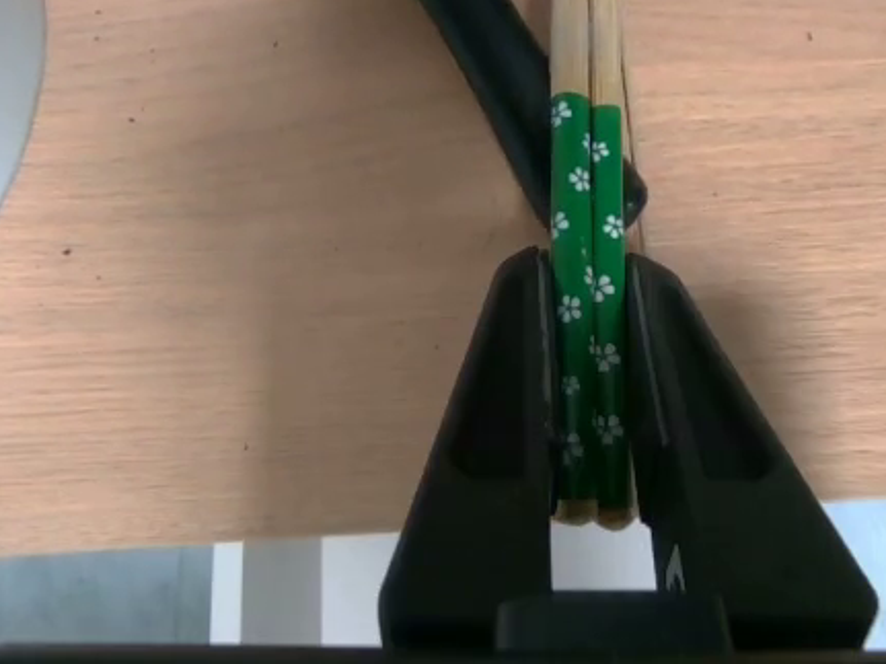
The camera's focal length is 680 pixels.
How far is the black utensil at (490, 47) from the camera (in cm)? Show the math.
True size ~ 1.8 cm
Endpoints: (460, 67), (526, 25)
Apparent size = sqrt((526 - 460)**2 + (67 - 25)**2) = 78 px
Depth = focal length * true size / apparent size = 680 * 1.8 / 78 = 15.7 cm
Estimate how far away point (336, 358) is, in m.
0.144
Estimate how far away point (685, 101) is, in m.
0.162
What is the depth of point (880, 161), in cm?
15.5
